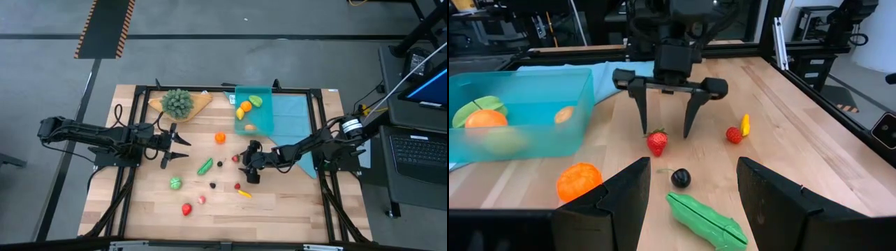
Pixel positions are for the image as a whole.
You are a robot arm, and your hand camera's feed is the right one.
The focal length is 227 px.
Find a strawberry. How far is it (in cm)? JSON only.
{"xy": [656, 142], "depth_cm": 33.2}
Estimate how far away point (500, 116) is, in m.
0.36
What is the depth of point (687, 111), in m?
0.36
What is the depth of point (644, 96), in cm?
34.5
